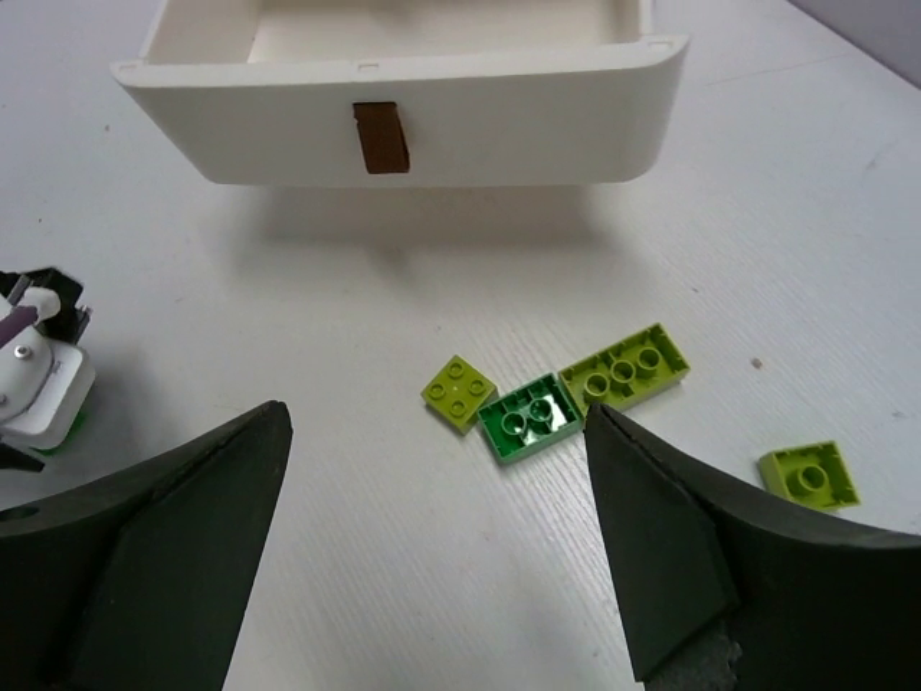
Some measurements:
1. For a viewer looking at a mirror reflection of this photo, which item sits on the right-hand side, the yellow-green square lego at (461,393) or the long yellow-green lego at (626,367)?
the yellow-green square lego
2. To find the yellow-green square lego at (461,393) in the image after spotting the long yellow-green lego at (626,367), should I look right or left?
left
